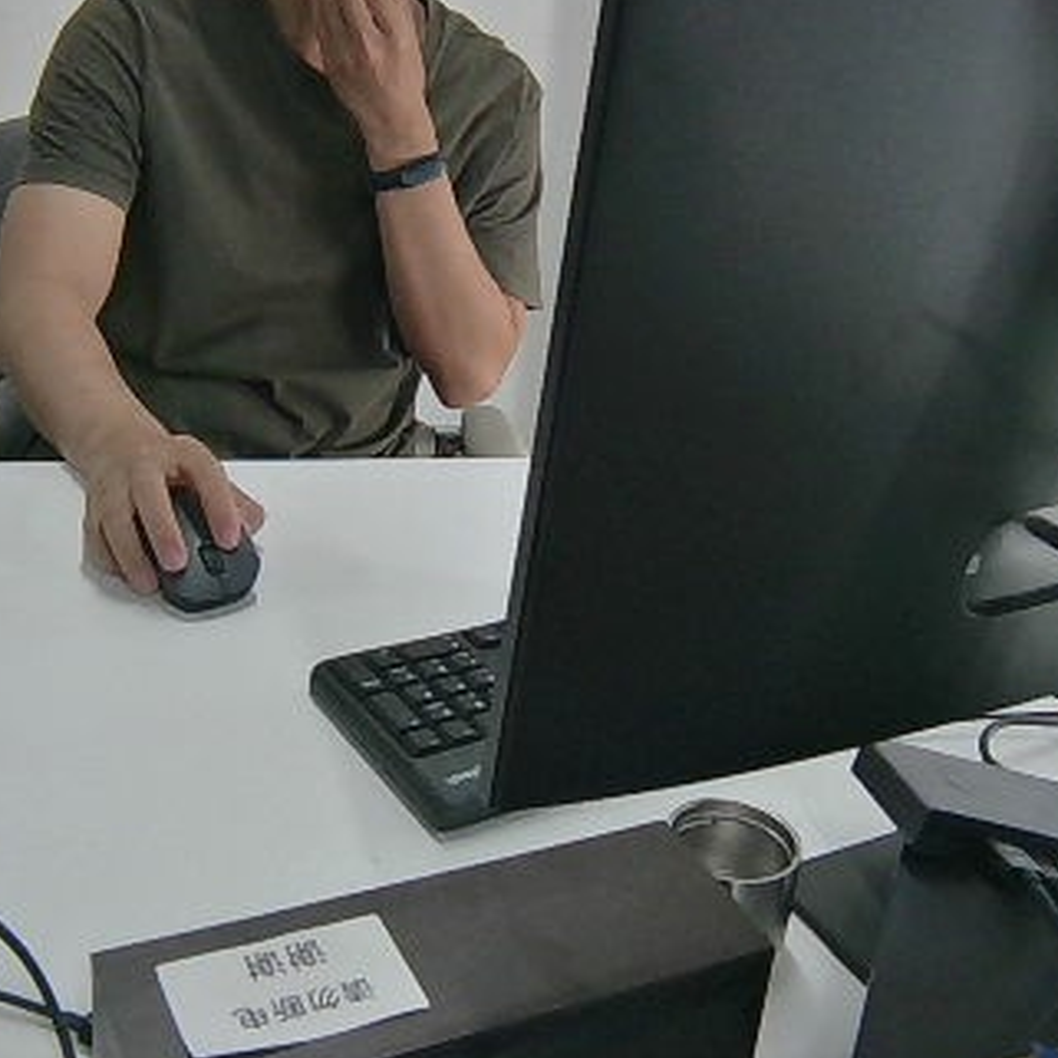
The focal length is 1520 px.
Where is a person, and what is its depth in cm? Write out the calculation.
Location: (278, 113)
Opposite edges: (11, 154), (538, 154)
Size in the image = 538 - 11 = 527 px
True size ≈ 45.2 cm
Distance from the camera = focal length · true size / size in the image = 1520 · 45.2 / 527 = 130.4 cm
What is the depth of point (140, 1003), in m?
0.496
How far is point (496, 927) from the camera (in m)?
0.545
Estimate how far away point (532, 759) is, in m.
0.490
